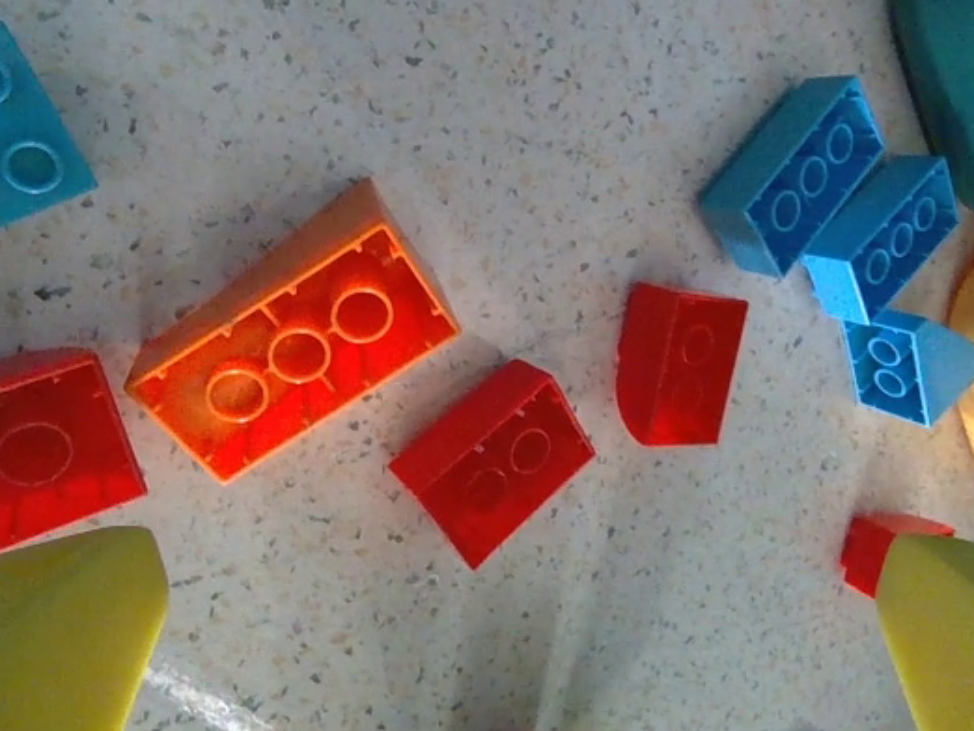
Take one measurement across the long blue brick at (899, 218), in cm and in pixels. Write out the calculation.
Actual span ≈ 6.9 cm
Edge pixels: (823, 303), (947, 165)
Span in pixels = √((947 - 823)² + (303 - 165)²) = 186 px
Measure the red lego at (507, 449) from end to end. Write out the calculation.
Actual span ≈ 4.7 cm
Edge pixels: (431, 515), (564, 401)
Span in pixels = √((564 - 431)² + (515 - 401)²) = 175 px
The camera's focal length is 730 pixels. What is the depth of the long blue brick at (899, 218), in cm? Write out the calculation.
Distance from the camera = focal length · actual span / span in pixels = 730 · 6.9 / 186 = 27.1 cm
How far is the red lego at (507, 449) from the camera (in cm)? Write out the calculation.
Distance from the camera = focal length · actual span / span in pixels = 730 · 4.7 / 175 = 19.6 cm
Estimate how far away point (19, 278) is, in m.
0.15
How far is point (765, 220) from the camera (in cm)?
22.9
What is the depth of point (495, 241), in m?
0.20
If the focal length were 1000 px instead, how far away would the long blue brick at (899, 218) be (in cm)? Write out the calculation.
Distance from the camera = focal length · actual span / span in pixels = 1000 · 6.9 / 186 = 37.1 cm
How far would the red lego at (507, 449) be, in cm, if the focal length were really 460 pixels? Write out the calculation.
Distance from the camera = focal length · actual span / span in pixels = 460 · 4.7 / 175 = 12.4 cm
